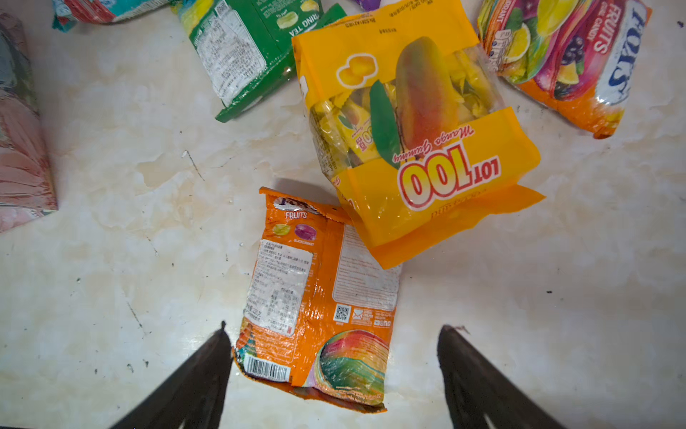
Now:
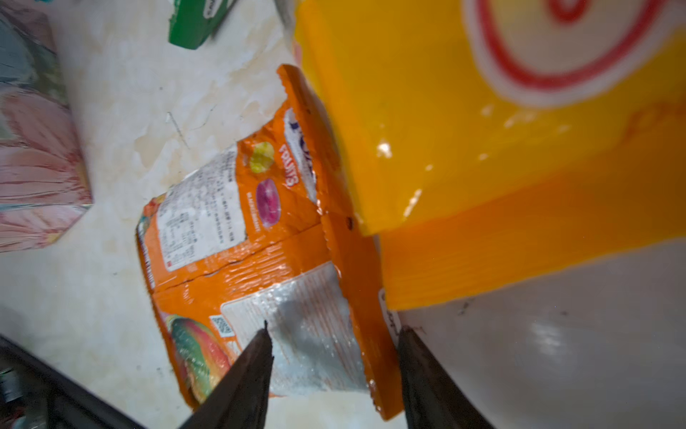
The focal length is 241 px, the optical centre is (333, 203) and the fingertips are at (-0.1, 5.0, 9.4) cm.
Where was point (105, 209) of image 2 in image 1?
[78, 216]
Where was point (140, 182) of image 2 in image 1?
[139, 197]
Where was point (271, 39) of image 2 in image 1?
[283, 131]
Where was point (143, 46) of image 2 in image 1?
[166, 96]
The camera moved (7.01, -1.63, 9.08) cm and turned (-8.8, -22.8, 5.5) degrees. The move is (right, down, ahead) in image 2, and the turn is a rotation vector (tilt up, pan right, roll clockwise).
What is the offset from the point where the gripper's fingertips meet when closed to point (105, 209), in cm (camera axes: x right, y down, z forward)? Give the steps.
Match in image 1: (78, 216)
Lens distortion: small
With the camera's turn undone = (78, 216) rotated by (8.8, 22.8, -5.5) degrees = (227, 194)
Disparity in x = 227 - 105 = 122 px
Pixels from centre = 227 - 333 = -106 px
Depth = (focal length * move right - pixels from centre * move ahead) / disparity = (241 * 7.01 - (-106) * 9.08) / 122 = (1689.41 - (-962.48)) / 122 = 2651.89 / 122 = 21.7 cm
Right of the camera = (x - centre x) * depth / focal length = (105 - 333) * 21.7 / 241 = -20.5 cm
Down from the camera = (y - centre y) * depth / focal length = (209 - 203) * 21.7 / 241 = 0.5 cm
From the fingertips = (right, down, depth) - fingertips = (-20.5, 0.5, 21.7) - (-0.1, 5.0, 9.4) = (-20.4, -4.5, 12.3) cm
Between the fingers? no
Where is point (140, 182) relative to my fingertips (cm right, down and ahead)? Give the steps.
Match in image 1: (139, 197)
Lens distortion: small
With the camera's turn undone = (139, 197) rotated by (8.8, 22.8, -5.5) degrees = (261, 175)
Disparity in x = 261 - 140 = 121 px
Pixels from centre = 261 - 333 = -72 px
Depth = (focal length * move right - pixels from centre * move ahead) / disparity = (241 * 7.01 - (-72) * 9.08) / 121 = (1689.41 - (-653.76)) / 121 = 2343.17 / 121 = 19.4 cm
Right of the camera = (x - centre x) * depth / focal length = (140 - 333) * 19.4 / 241 = -15.5 cm
Down from the camera = (y - centre y) * depth / focal length = (182 - 203) * 19.4 / 241 = -1.7 cm
From the fingertips = (right, down, depth) - fingertips = (-15.5, -1.7, 19.4) - (-0.1, 5.0, 9.4) = (-15.4, -6.7, 10.0) cm
Between the fingers? no
